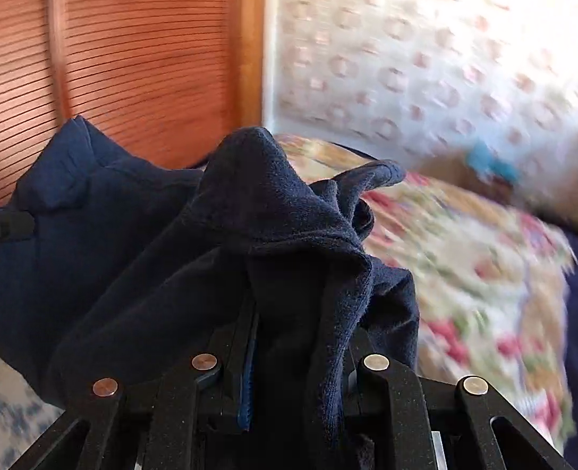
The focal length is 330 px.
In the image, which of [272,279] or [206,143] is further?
[206,143]

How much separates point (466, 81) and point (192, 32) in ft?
4.623

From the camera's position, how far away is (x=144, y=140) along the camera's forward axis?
1.012 meters

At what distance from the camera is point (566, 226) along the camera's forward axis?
1490mm

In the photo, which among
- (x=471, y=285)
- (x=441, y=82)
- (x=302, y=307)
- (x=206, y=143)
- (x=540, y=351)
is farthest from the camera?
(x=441, y=82)

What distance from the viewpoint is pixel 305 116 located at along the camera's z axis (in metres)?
2.134

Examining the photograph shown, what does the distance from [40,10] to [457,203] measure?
1534 millimetres

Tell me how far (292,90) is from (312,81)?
0.554 feet

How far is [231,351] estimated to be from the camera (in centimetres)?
8.8

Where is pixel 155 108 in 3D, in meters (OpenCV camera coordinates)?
(-0.448, -0.420, 1.006)

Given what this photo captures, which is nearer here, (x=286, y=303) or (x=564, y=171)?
(x=286, y=303)

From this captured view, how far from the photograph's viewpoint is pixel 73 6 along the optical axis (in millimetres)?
590

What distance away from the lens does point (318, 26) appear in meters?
1.766

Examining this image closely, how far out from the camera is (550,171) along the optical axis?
143.5cm

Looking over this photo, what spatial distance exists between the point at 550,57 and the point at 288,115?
1732 millimetres

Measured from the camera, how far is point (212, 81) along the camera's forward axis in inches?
46.59

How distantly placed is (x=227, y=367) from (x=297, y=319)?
0.089 ft

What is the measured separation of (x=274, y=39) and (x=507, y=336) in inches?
83.20

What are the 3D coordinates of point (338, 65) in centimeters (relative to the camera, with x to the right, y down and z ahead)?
(30.4, -102.6, 184.0)

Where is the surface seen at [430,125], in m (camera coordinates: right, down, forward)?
(0.816, -0.626, 1.739)

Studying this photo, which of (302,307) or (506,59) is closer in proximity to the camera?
(302,307)

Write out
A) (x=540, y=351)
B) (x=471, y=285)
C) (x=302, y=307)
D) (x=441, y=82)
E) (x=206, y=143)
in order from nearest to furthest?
(x=302, y=307) → (x=540, y=351) → (x=471, y=285) → (x=206, y=143) → (x=441, y=82)

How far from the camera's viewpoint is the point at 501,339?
69.4cm
